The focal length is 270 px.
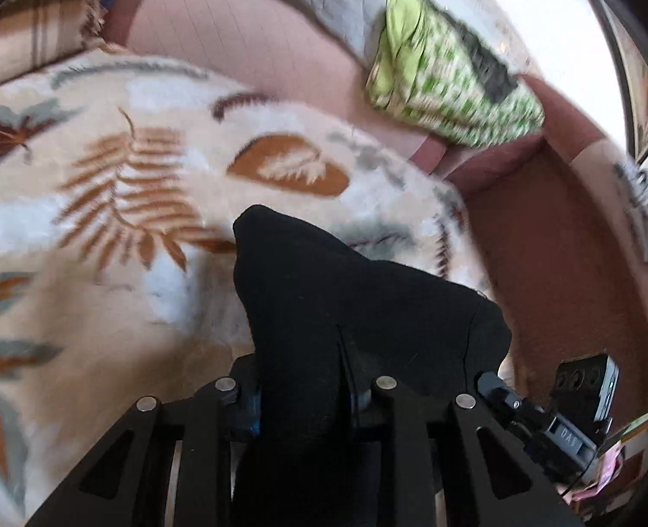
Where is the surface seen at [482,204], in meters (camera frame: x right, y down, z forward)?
(0.438, -0.159, 0.626)

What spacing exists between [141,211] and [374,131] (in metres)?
0.45

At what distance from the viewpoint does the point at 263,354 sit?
3.81 inches

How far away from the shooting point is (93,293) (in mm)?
103

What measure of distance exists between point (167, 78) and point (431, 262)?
0.42 meters

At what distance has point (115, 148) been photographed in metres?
0.15

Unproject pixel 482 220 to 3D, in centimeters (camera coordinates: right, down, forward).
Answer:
(42.5, -11.3, 61.3)

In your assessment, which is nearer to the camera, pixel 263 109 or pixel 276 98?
pixel 263 109

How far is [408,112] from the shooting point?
0.40m

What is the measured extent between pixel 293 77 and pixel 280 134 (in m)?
0.17

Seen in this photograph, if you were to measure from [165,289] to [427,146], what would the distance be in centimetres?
56.9

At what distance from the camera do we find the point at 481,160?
550 mm

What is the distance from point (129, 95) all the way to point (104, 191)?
14.5cm

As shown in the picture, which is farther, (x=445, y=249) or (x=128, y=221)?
(x=445, y=249)

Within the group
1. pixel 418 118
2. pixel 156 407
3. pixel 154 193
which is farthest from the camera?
pixel 418 118

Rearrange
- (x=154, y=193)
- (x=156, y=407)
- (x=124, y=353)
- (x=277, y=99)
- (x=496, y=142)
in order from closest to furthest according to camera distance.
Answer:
(x=156, y=407)
(x=124, y=353)
(x=154, y=193)
(x=277, y=99)
(x=496, y=142)

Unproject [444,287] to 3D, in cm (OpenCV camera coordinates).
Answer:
(7.8, 1.5, 15.9)

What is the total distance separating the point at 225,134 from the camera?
235 millimetres

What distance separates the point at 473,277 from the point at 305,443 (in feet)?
1.50

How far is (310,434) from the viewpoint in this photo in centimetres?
7.7

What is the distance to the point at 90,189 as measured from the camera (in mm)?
123

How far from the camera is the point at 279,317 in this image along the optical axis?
107 mm
